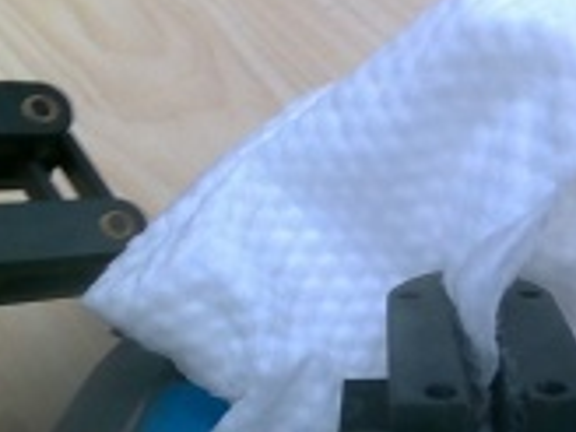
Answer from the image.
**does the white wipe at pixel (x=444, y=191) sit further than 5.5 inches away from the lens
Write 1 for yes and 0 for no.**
0

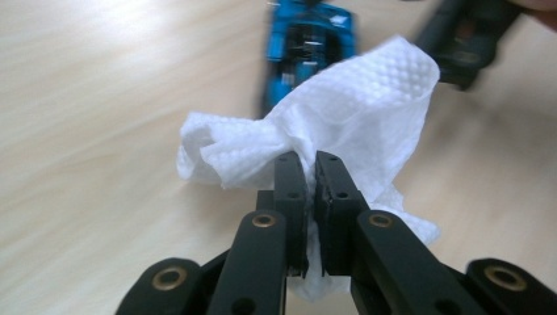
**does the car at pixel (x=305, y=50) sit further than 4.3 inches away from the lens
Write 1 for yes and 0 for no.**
1

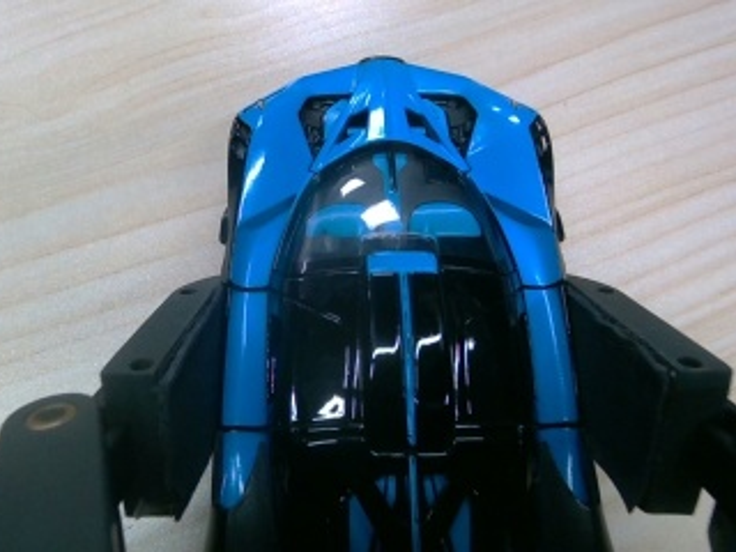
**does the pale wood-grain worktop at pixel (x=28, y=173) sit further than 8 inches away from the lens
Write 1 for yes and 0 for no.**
0

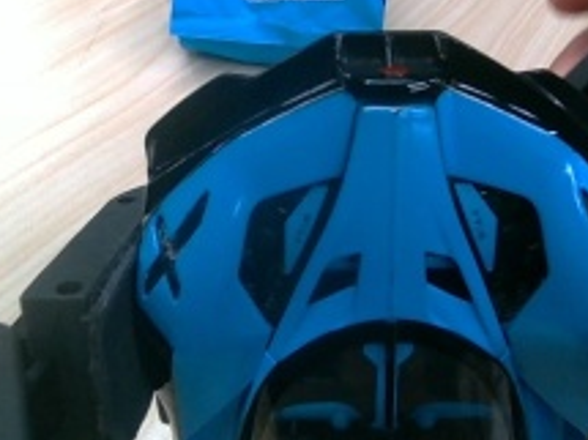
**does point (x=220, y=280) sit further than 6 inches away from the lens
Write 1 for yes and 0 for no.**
0

